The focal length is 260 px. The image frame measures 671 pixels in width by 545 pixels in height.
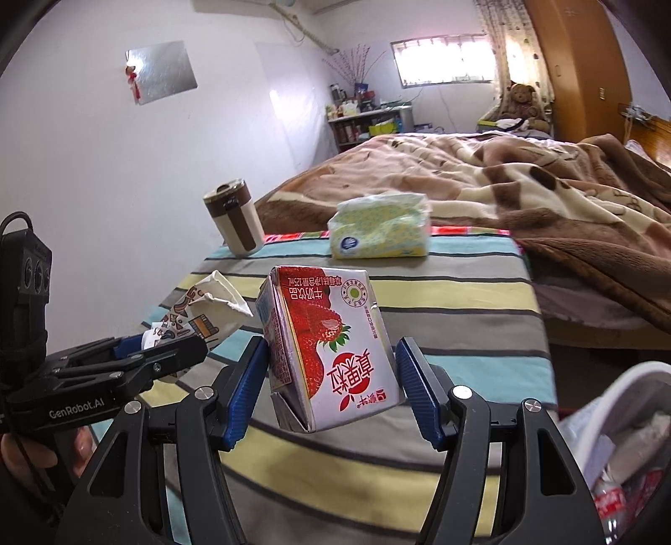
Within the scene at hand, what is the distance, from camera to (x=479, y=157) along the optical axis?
70.0cm

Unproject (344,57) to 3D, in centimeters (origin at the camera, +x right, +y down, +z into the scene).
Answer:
(15.1, -222.9, 190.2)

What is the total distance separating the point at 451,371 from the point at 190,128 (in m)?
1.514

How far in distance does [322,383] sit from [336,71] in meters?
2.863

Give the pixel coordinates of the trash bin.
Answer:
(621,440)

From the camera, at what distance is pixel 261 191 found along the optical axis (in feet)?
5.240

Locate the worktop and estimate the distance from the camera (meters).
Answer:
[461,294], 0.249 meters

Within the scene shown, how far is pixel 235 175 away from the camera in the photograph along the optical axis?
1.400 m

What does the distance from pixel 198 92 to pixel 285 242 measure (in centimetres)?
132.2

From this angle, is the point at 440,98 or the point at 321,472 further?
the point at 440,98

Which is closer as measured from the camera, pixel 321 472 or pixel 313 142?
pixel 321 472

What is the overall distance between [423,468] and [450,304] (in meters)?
0.163

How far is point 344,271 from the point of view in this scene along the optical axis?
0.128m

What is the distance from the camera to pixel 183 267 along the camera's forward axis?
1195mm

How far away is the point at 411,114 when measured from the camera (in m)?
2.022

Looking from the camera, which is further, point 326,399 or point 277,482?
point 277,482

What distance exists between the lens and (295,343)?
101 millimetres

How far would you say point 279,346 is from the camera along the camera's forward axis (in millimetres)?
103

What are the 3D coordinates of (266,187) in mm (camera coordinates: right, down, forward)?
(-425, -605, 1623)

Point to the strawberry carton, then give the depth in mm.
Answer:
[329,352], 104 mm
